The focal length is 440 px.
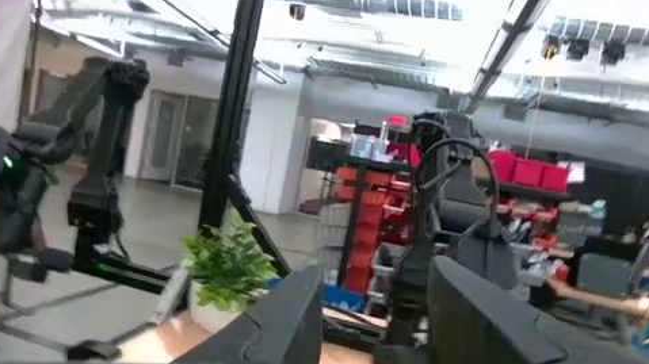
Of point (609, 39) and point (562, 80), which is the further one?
point (562, 80)

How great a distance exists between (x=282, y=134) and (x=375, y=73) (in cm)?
125.2

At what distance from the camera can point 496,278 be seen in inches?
16.43

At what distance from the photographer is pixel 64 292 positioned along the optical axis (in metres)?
3.101

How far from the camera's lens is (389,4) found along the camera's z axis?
3.901m

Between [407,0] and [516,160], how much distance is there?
2110 mm

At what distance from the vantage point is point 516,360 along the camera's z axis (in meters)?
0.062

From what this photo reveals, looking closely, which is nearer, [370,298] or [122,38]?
[370,298]

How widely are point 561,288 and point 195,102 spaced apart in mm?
4023

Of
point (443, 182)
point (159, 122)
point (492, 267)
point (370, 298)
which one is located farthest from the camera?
point (159, 122)

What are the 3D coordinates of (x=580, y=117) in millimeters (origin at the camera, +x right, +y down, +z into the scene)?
(2554, -647, 4314)

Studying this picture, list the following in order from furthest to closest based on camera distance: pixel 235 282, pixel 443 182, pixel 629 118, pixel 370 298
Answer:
pixel 629 118, pixel 370 298, pixel 235 282, pixel 443 182

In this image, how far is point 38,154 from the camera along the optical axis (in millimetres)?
654

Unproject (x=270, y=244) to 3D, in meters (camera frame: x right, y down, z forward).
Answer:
(-0.095, 0.110, 0.765)

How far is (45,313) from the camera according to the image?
2742mm

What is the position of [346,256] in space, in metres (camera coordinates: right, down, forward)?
(0.148, 0.504, 2.928)

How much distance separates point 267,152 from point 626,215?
12.080ft

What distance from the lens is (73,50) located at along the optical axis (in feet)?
15.170

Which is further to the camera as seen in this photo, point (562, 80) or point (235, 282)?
point (562, 80)

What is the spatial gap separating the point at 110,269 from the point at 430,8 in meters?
3.675

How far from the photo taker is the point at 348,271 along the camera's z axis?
2926 mm

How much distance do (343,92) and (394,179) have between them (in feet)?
7.647

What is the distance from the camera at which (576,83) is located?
13.893 ft
